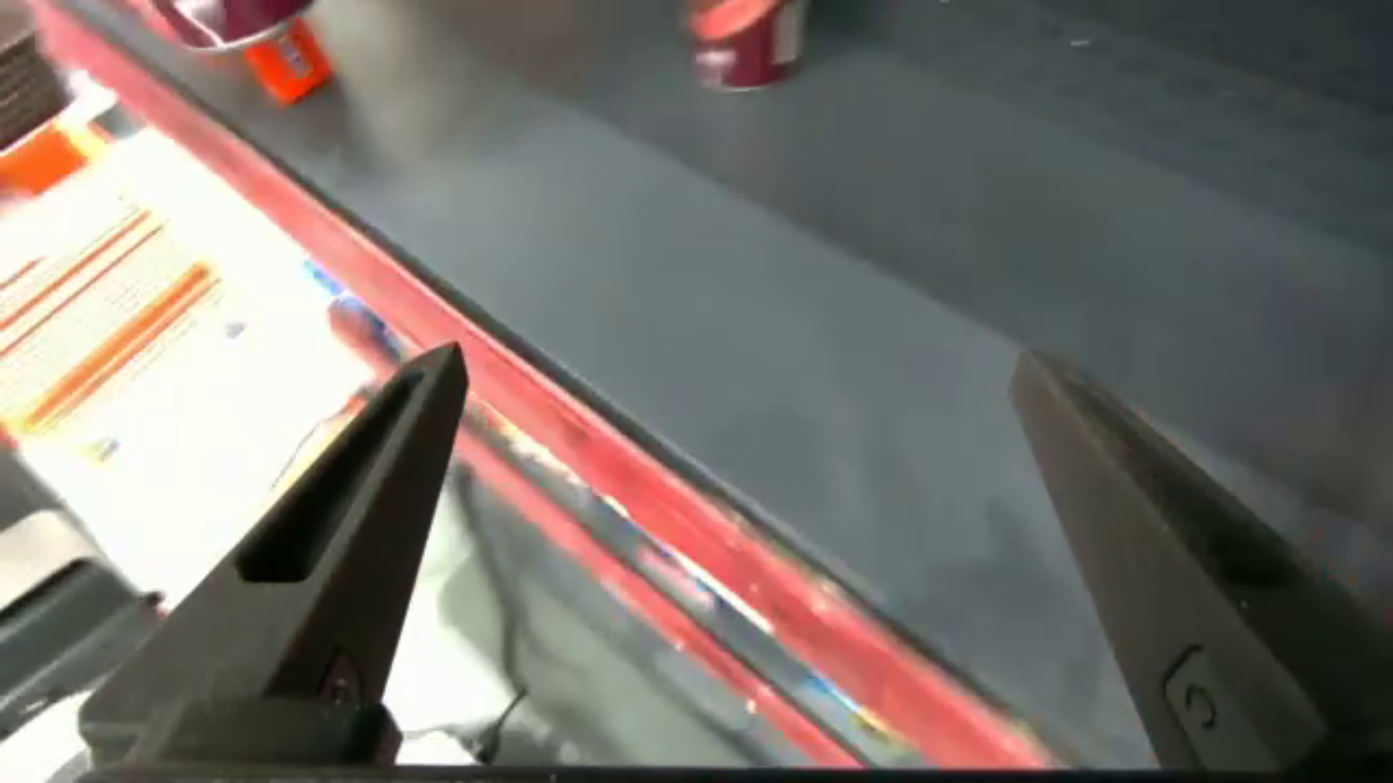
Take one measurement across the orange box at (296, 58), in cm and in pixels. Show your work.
Real span ≈ 4.1 cm
Opposite edges: (260, 82), (317, 45)
Apparent span = sqrt((317 - 260)^2 + (82 - 45)^2) = 68 px
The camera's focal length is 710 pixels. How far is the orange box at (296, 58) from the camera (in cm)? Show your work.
Depth = focal length * real span / apparent span = 710 * 4.1 / 68 = 42.8 cm
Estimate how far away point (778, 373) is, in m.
0.328
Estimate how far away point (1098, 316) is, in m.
0.329
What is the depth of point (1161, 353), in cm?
31.7
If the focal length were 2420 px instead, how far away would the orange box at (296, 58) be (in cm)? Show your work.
Depth = focal length * real span / apparent span = 2420 * 4.1 / 68 = 145.9 cm
